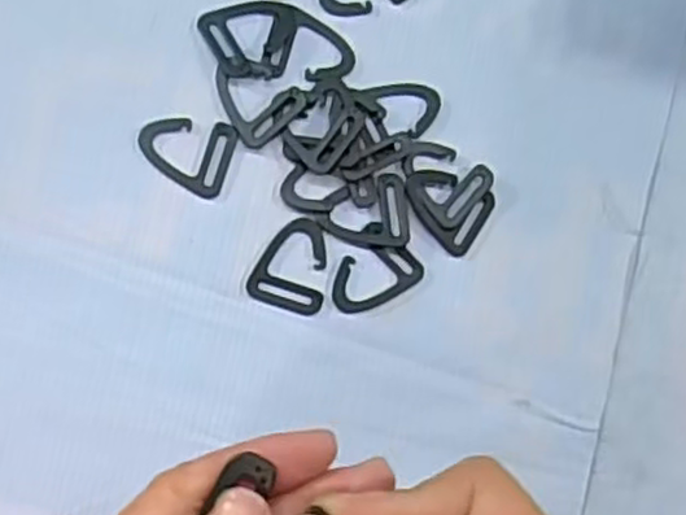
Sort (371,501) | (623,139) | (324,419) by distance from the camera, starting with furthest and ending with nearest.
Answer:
1. (623,139)
2. (324,419)
3. (371,501)

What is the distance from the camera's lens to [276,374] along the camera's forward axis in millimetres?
414

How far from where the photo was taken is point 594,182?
0.45 m

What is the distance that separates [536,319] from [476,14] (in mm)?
155

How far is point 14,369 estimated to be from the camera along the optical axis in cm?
39.5

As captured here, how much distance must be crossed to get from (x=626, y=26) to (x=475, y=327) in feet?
0.57

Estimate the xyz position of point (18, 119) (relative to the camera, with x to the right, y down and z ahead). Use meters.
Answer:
(-0.152, -0.064, 0.410)

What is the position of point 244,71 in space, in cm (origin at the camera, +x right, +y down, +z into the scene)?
(-4.8, -8.9, 42.9)

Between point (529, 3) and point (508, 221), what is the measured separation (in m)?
0.11

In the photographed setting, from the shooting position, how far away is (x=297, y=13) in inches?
17.26

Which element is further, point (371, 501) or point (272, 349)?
point (272, 349)

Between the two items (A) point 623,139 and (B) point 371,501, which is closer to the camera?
(B) point 371,501

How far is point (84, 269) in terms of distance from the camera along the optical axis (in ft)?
1.33

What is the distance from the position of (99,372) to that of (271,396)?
0.08 m

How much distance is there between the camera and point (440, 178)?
17.32 inches

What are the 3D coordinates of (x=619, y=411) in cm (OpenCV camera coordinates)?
(13.4, 7.5, 44.2)

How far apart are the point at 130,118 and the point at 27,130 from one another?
4.8cm

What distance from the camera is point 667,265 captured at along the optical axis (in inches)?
17.94

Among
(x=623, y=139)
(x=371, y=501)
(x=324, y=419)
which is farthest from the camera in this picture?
(x=623, y=139)

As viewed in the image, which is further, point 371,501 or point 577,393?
point 577,393

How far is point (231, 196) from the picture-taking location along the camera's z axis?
42.2 centimetres

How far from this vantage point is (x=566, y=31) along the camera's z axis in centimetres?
45.8

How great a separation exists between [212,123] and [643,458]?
0.26m
